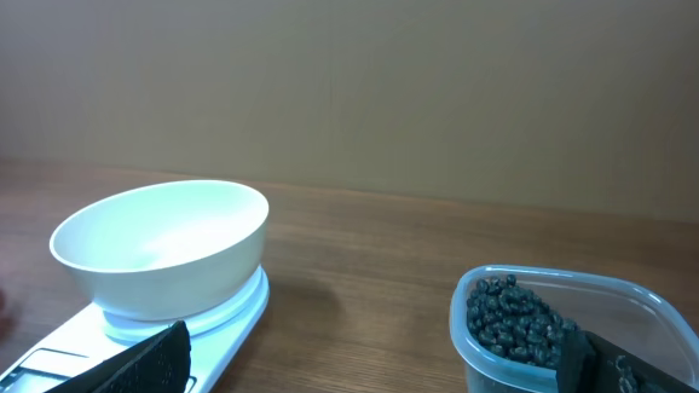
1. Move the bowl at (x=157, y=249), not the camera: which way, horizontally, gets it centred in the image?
right
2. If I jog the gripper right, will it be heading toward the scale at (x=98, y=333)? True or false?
false
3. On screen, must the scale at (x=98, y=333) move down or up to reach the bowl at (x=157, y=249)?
up
